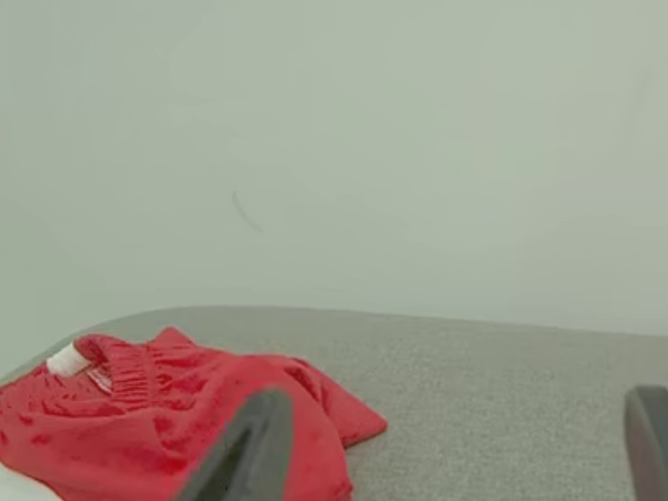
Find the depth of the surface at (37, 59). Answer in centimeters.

Estimated at 67.9 cm.

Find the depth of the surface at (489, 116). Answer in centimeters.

Estimated at 60.1 cm.

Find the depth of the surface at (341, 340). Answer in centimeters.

Estimated at 46.9 cm.

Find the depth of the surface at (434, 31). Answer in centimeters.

Estimated at 59.6 cm.

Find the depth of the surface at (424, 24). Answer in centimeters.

Estimated at 59.6 cm.

